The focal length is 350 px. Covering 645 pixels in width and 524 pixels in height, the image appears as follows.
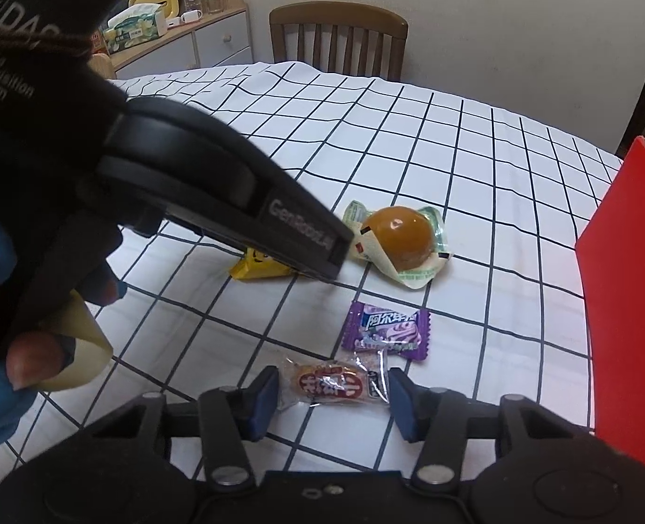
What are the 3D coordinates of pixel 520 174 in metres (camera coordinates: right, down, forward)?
(0.178, -0.084, 0.276)

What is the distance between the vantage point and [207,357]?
172 mm

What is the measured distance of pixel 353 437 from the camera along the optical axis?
14.4 cm

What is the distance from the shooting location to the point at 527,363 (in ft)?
0.534

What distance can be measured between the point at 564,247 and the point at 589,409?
5.00 inches

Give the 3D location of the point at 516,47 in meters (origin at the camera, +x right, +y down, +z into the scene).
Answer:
(0.538, -0.629, 0.743)

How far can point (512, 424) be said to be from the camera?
0.068 meters

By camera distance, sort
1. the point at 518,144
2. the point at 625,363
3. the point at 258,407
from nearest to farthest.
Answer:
the point at 258,407 < the point at 625,363 < the point at 518,144

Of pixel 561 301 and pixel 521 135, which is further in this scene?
pixel 521 135

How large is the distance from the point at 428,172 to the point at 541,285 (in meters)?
0.129

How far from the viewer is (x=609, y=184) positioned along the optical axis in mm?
280

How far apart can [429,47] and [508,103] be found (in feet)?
0.963

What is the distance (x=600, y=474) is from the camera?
4.1 centimetres

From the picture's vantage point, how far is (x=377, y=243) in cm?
18.7

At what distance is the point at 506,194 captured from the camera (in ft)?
0.840

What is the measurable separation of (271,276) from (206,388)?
74 mm

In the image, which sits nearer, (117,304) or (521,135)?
(117,304)
